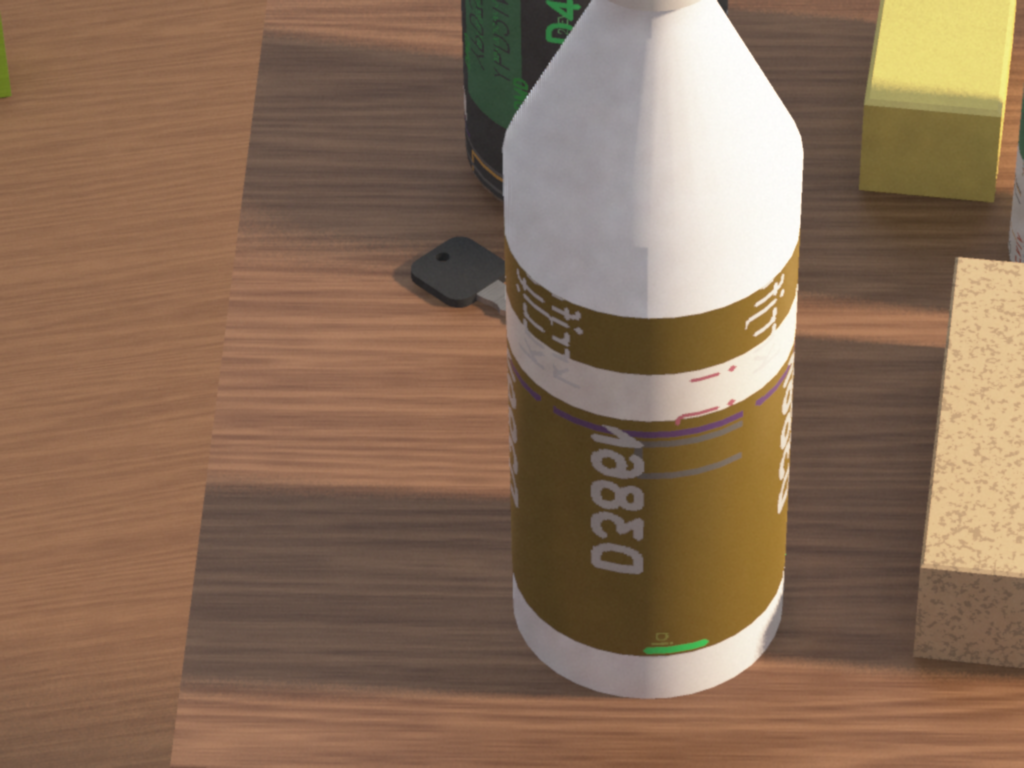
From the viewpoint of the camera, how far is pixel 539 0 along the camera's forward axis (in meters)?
1.005

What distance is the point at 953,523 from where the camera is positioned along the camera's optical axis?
3.027 ft

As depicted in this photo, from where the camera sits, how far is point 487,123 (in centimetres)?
104.8

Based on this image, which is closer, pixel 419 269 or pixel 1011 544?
pixel 1011 544

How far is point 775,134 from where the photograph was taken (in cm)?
83.9

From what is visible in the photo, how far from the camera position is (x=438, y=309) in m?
1.035

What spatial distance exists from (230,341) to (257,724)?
14.2cm

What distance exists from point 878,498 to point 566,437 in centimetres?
13.1

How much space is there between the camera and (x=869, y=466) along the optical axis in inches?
38.81

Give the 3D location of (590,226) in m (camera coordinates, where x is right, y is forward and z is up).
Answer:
(0.017, 0.830, 0.035)

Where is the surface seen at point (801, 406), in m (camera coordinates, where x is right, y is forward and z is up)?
(0.077, 1.003, -0.006)

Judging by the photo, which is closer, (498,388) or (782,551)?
(782,551)

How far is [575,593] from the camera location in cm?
90.9

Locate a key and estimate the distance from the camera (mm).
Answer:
(462, 274), 1041 mm

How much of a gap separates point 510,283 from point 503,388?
145 mm

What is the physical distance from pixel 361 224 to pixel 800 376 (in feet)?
0.449

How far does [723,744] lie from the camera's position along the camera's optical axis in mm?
914

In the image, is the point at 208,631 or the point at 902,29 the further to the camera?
the point at 902,29
